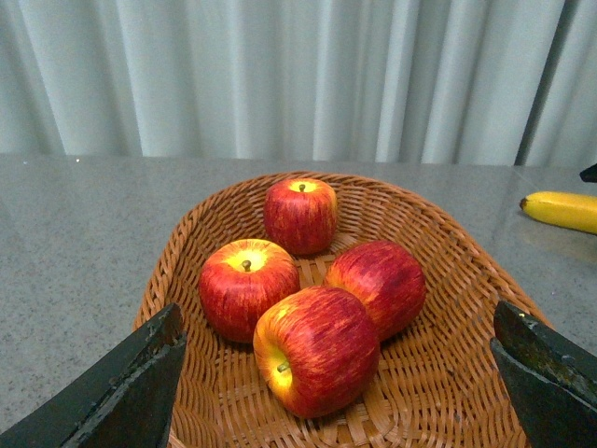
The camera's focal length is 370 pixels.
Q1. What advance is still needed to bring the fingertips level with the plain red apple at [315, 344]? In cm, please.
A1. 5.9 centimeters.

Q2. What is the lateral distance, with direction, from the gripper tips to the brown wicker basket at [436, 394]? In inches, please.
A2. 3.1 inches right.

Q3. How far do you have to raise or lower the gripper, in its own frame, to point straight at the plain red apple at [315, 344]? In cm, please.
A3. 7.8 centimeters down.

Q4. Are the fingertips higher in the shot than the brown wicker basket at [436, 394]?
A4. Yes.

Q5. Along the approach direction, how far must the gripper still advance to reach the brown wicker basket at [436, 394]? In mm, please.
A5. 73 millimeters.

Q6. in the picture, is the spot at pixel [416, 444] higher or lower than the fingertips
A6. Lower.

